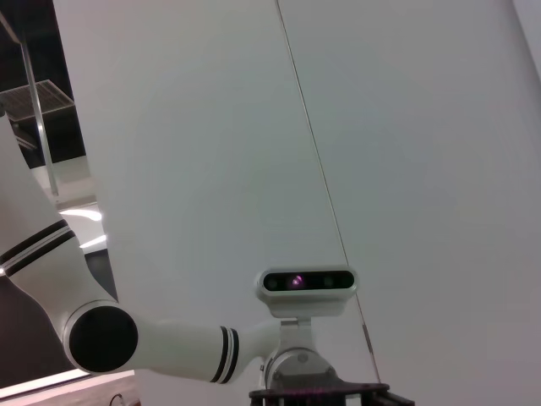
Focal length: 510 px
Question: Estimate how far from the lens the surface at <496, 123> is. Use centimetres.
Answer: 84.3

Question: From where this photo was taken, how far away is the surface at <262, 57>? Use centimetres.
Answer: 89.2

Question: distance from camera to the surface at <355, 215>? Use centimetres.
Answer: 85.7

